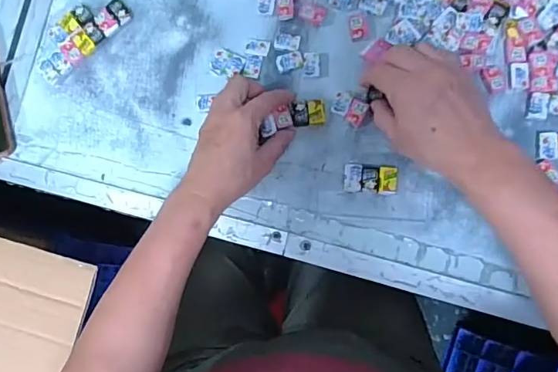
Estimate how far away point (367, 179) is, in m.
0.48
